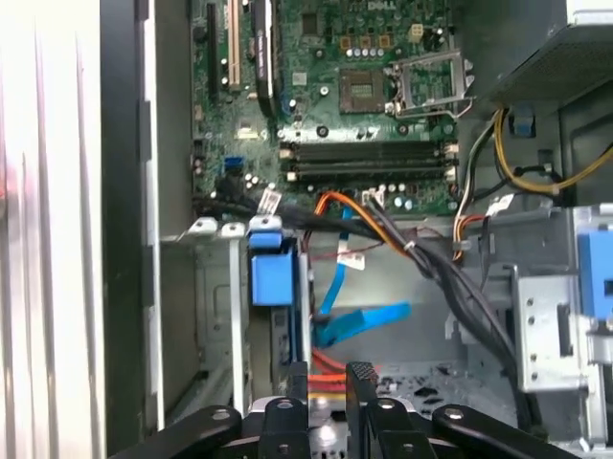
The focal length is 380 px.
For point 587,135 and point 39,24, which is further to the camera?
point 39,24

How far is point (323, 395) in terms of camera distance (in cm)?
20.8

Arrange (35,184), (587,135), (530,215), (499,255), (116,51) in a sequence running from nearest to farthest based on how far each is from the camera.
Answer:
(116,51) < (530,215) < (499,255) < (587,135) < (35,184)

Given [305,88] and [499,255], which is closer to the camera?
[499,255]

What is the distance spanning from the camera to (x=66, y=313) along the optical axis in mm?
362

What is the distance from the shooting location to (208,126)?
351mm

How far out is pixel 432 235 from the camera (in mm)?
359

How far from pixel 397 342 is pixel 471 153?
0.626 ft

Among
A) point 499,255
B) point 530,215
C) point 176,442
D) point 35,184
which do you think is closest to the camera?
point 176,442

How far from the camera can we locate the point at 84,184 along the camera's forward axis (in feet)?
1.206

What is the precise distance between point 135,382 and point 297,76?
0.947 ft

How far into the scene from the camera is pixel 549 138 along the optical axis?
0.366m

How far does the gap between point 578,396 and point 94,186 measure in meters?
0.414

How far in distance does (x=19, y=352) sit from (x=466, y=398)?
0.403 metres

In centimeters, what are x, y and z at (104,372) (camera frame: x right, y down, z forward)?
(-10.0, 6.9, 18.8)

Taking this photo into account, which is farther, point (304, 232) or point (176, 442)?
point (304, 232)

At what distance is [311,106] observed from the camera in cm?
35.5

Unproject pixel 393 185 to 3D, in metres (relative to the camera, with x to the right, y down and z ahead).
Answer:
(0.080, -0.043, 0.341)

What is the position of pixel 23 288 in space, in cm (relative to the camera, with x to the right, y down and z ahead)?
(-27.1, 5.3, 36.3)

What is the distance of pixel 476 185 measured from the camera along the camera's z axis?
36.2 centimetres

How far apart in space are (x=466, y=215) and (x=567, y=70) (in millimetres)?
139

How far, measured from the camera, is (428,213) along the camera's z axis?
0.354 m

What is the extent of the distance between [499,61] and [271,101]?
17.7 centimetres
